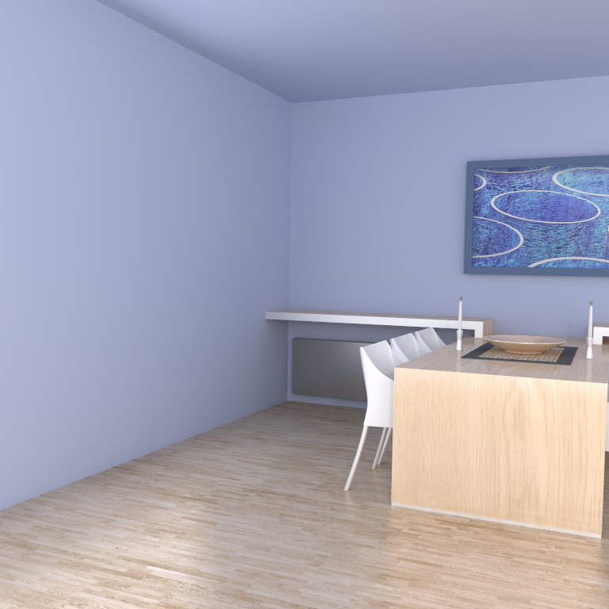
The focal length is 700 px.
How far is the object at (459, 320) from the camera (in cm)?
442.4
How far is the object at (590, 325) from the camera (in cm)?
411.5
